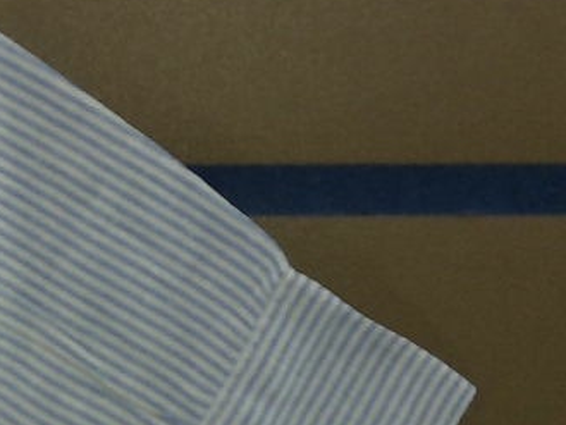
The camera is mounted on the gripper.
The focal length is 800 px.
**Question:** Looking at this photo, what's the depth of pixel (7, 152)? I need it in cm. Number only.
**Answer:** 14.9

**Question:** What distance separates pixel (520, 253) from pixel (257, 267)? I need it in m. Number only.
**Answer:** 0.052

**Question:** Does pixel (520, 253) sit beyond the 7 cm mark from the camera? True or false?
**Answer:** true

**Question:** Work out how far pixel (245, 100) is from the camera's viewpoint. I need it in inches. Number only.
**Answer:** 6.2

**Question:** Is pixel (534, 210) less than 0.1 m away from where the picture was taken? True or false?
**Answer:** false

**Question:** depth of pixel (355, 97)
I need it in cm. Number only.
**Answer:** 16.0

